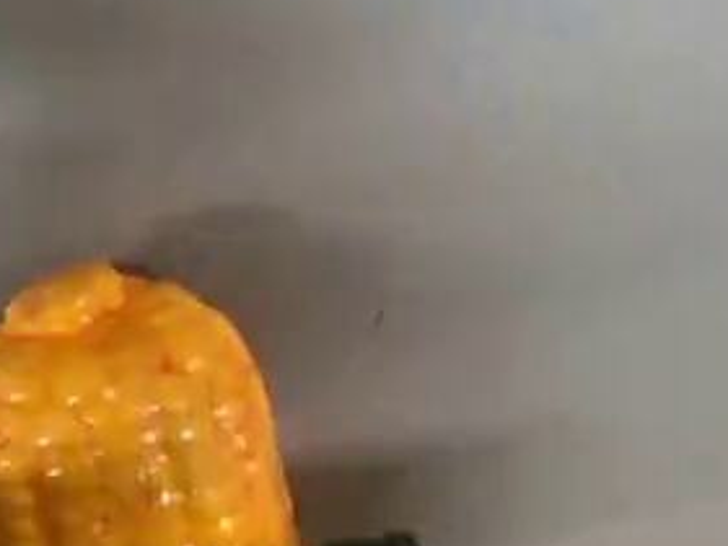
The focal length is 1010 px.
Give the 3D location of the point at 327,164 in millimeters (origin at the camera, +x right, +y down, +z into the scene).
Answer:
(-6, -17, 161)

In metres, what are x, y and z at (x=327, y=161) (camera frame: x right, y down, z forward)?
(-0.006, -0.018, 0.161)

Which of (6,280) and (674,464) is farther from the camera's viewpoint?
(674,464)

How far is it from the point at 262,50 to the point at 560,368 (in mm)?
75

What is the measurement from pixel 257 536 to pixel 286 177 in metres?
0.058

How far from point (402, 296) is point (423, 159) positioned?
0.023 meters

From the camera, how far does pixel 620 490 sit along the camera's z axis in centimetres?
18.9

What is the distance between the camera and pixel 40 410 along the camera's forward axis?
11.8cm

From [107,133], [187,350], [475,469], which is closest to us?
[187,350]

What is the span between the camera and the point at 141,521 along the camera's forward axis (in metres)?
0.121

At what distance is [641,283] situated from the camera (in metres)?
0.176

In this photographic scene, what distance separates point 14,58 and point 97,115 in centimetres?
1.5

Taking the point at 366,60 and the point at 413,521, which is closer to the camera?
the point at 366,60

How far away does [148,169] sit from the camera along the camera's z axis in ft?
0.512

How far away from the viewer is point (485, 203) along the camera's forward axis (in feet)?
0.548

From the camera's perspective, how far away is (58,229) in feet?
0.514

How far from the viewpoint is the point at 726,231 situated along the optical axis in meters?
0.175

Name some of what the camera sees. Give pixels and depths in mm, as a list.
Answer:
- corn (128,508): 120 mm
